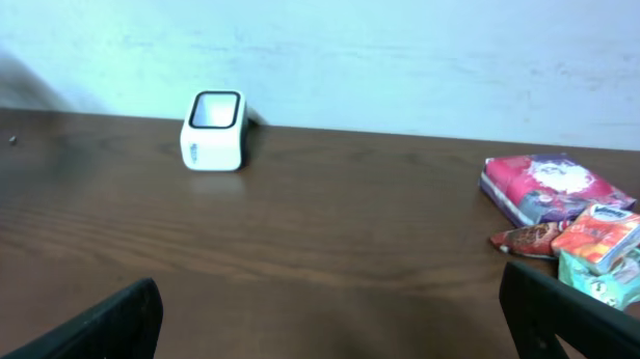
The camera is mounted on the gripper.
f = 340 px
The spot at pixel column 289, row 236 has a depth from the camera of 419 millimetres.
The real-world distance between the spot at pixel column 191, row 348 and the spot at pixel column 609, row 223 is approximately 433 millimetres.
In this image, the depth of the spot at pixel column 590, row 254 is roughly 339 millimetres.
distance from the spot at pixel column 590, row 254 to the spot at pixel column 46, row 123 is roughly 871 millimetres
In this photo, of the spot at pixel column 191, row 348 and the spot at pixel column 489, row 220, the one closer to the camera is the spot at pixel column 191, row 348.
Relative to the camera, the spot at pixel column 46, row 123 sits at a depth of 638 millimetres.
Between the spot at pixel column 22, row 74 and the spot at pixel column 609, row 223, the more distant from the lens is the spot at pixel column 22, row 74.
